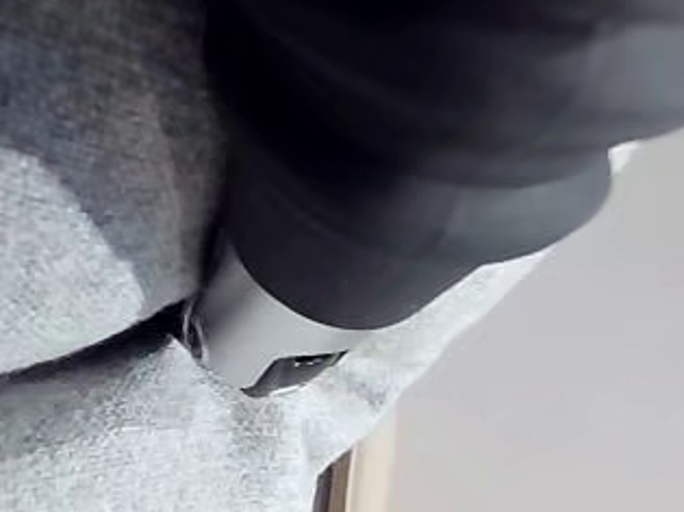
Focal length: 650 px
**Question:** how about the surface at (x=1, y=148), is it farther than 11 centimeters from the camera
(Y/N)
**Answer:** N.

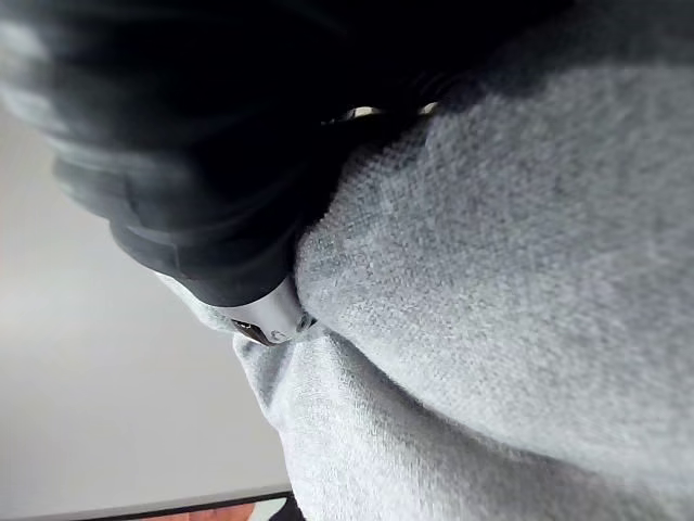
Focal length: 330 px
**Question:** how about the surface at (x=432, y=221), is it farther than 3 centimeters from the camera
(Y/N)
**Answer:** Y.

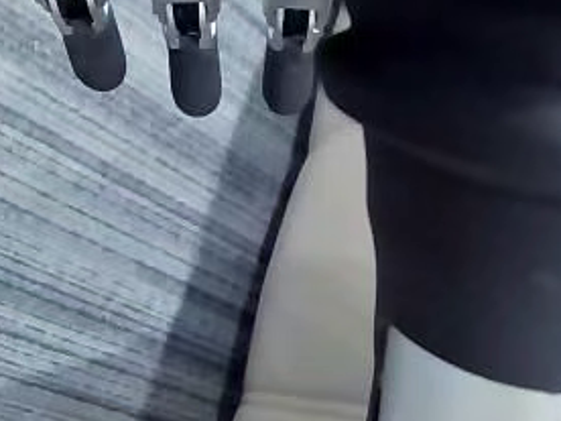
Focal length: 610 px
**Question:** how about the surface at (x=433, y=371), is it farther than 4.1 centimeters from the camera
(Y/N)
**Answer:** Y.

